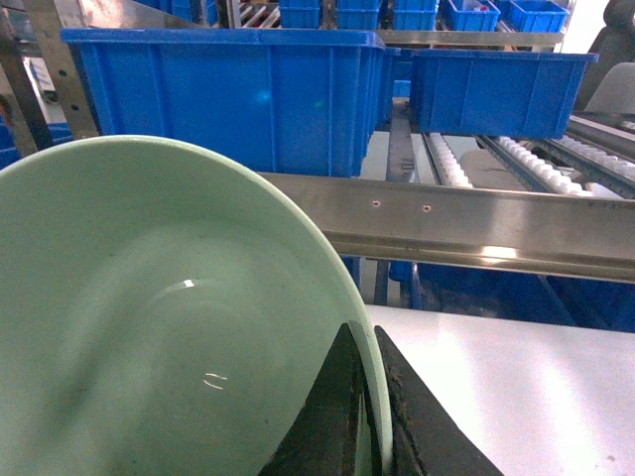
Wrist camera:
Question: Which lies at the greater depth: the green bowl located at [170, 328] or the white tabletop located at [526, 388]? Tell me briefly.
Answer: I'd go with the white tabletop.

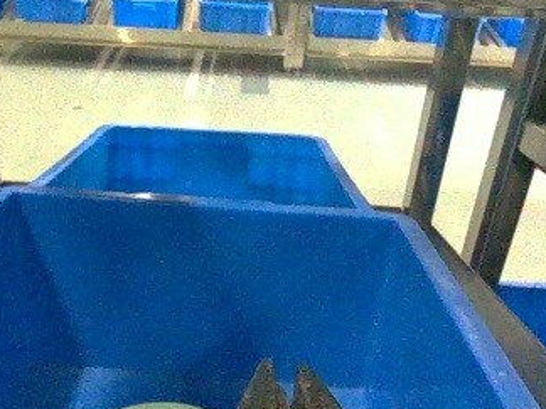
Question: Which lies at the greater depth: the spot at [78, 381] or the spot at [437, 339]? Tell me briefly.
Answer: I'd go with the spot at [78, 381].

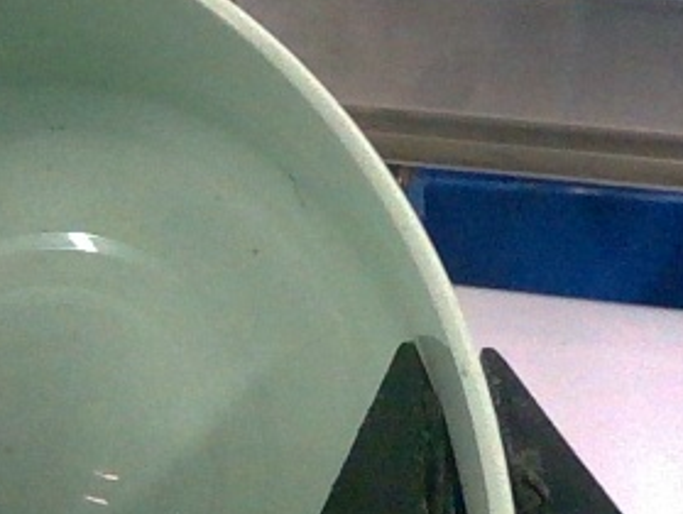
Question: Which lies at the greater depth: the spot at [297, 238] or the spot at [608, 28]? Tell me briefly.
Answer: I'd go with the spot at [608, 28].

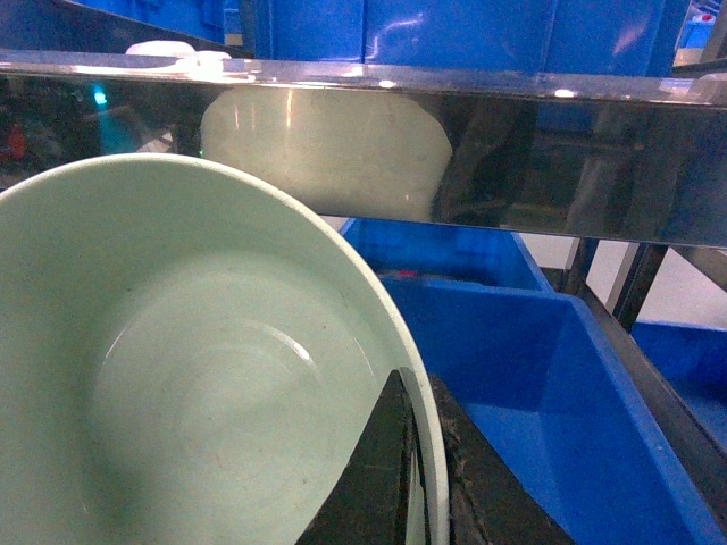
Question: Which lies at the greater depth: the green bowl located at [170, 386] or the spot at [156, 186]? Tell me briefly.
Answer: I'd go with the green bowl located at [170, 386].

